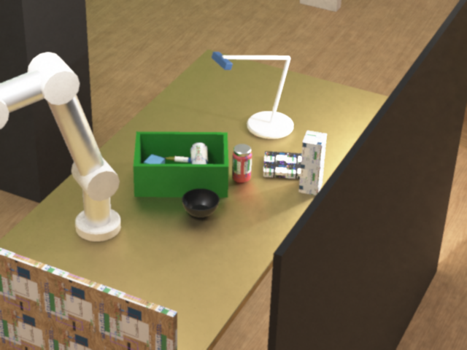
Input: distance point x=422, y=306 and the bowl at x=200, y=202
Use metres.
Output: 1.20
Input: For my depth test, please say which of point x=1, y=151 and the jar at x=241, y=163 is the farther object.
Output: point x=1, y=151
Input: Where along the depth axis is the bowl at x=200, y=202, counting from the camera? Use metres.
Output: 3.40
